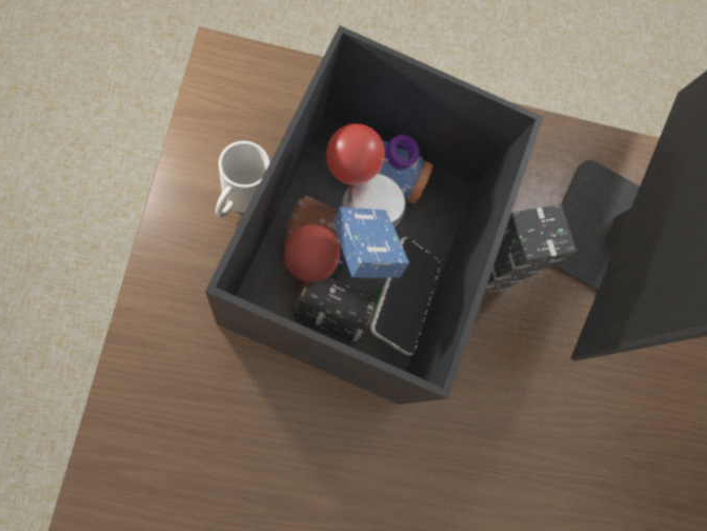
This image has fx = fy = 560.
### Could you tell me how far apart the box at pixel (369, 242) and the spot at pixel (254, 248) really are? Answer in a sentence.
Measured point to point, the box at pixel (369, 242) and the spot at pixel (254, 248) are 0.205 m apart.

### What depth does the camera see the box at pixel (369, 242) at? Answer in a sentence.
The distance from the camera to the box at pixel (369, 242) comes out to 0.690 m.

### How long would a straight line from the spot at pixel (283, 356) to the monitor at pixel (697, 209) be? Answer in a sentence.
Measured point to point, the spot at pixel (283, 356) and the monitor at pixel (697, 209) are 0.589 m apart.

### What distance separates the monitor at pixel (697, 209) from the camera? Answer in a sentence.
The monitor at pixel (697, 209) sits 0.739 m from the camera.

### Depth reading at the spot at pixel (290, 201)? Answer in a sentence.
As far as I can tell, the spot at pixel (290, 201) is 0.903 m from the camera.

